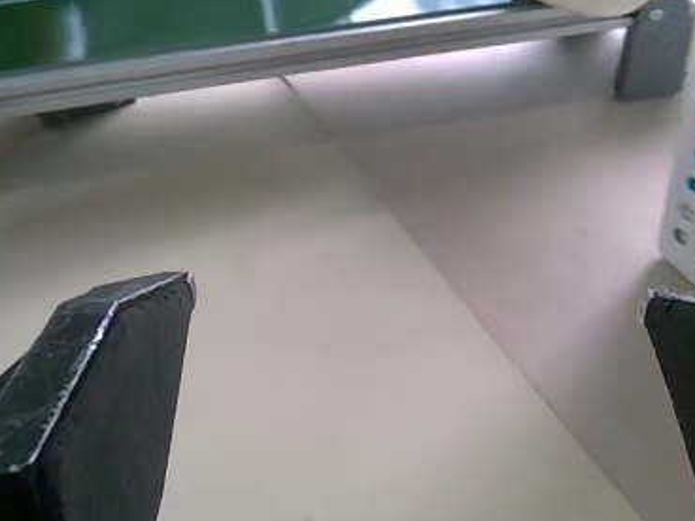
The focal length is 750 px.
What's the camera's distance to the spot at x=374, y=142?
431 mm
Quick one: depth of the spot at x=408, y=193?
398 mm
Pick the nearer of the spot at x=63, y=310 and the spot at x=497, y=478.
the spot at x=63, y=310
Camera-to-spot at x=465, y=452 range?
281 mm
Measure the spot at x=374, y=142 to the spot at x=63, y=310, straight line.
363 mm
